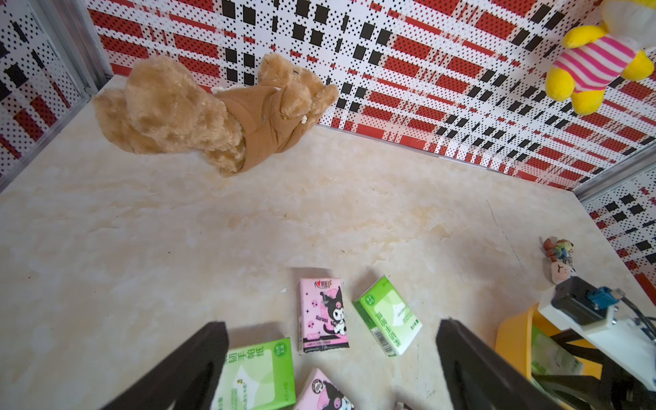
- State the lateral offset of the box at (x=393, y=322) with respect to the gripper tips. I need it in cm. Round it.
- right: 8 centimeters
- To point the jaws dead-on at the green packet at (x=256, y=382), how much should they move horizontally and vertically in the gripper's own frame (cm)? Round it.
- left: 7 centimeters, down: 15 centimeters
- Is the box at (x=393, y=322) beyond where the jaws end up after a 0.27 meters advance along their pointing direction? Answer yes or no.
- no
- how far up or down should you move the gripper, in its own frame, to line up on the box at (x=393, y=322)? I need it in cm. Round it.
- down: 16 centimeters
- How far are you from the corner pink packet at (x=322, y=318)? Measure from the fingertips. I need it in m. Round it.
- 0.18 meters
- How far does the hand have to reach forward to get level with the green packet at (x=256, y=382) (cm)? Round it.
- 6 centimeters
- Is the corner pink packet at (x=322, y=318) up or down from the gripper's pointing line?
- down
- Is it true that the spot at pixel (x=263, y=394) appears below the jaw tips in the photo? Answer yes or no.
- yes
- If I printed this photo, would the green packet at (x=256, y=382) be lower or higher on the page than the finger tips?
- lower
